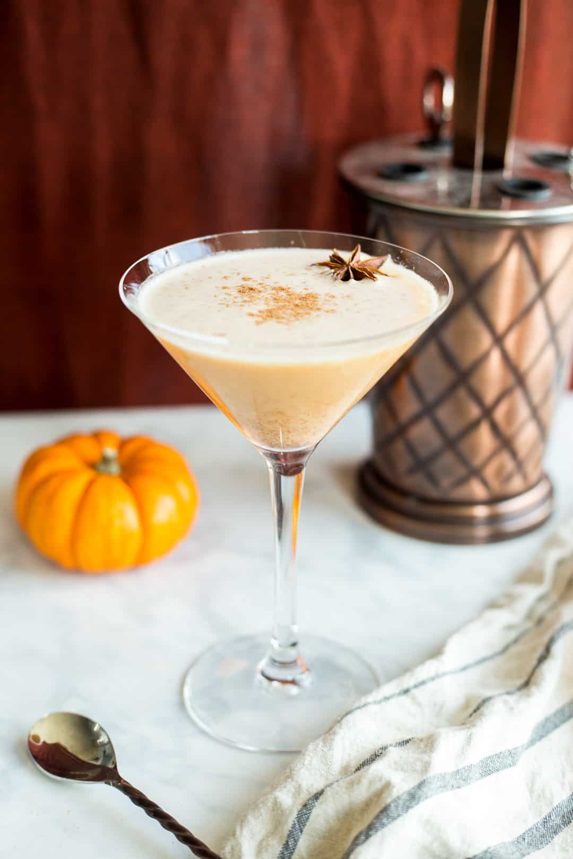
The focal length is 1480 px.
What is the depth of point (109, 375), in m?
0.736
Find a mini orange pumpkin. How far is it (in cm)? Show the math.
Location: (105, 501)
Opposite edges: (15, 502), (198, 497)
Apparent size = sqrt((198 - 15)**2 + (502 - 497)**2) = 183 px
Physical size ~ 7.4 cm
Distance = focal length * physical size / apparent size = 1480 * 7.4 / 183 = 59.8 cm
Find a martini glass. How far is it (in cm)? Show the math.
Location: (287, 440)
Opposite edges: (274, 750), (287, 230)
Apparent size = sqrt((287 - 274)**2 + (750 - 230)**2) = 520 px
Physical size ~ 18.6 cm
Distance = focal length * physical size / apparent size = 1480 * 18.6 / 520 = 52.9 cm
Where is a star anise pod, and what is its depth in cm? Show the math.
Location: (354, 265)
Opposite edges: (313, 264), (388, 275)
Apparent size = sqrt((388 - 313)**2 + (275 - 264)**2) = 76 px
Physical size ~ 2.6 cm
Distance = focal length * physical size / apparent size = 1480 * 2.6 / 76 = 50.6 cm
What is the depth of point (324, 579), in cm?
61.0
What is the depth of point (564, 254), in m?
0.584
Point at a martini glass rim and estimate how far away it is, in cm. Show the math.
Location: (284, 344)
Opposite edges: (119, 296), (449, 300)
Apparent size = sqrt((449 - 119)**2 + (300 - 296)**2) = 330 px
Physical size ~ 10.2 cm
Distance = focal length * physical size / apparent size = 1480 * 10.2 / 330 = 45.7 cm
